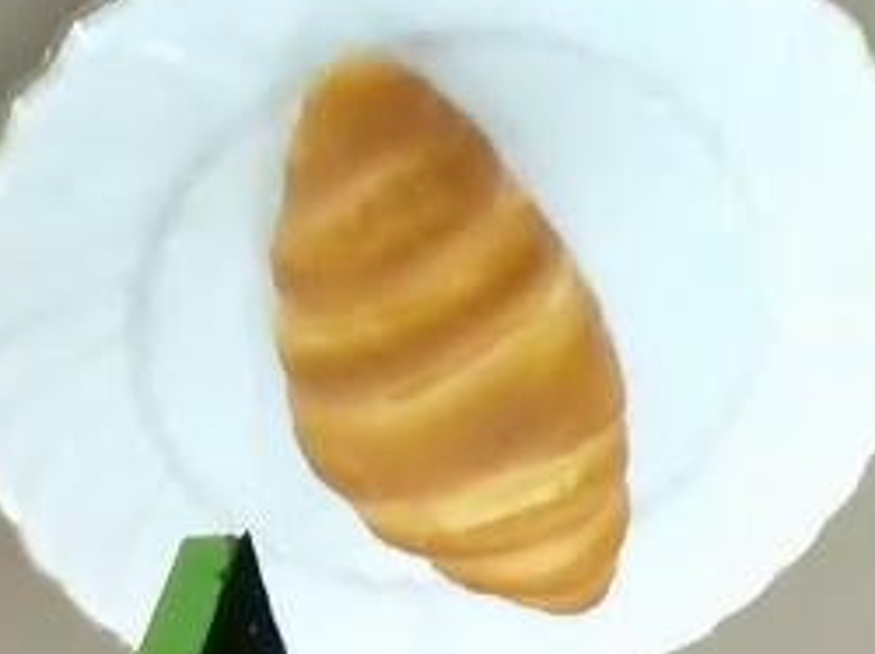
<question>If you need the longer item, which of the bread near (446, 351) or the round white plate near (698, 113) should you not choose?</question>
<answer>the bread</answer>
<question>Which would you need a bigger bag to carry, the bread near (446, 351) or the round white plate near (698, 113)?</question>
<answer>the round white plate</answer>
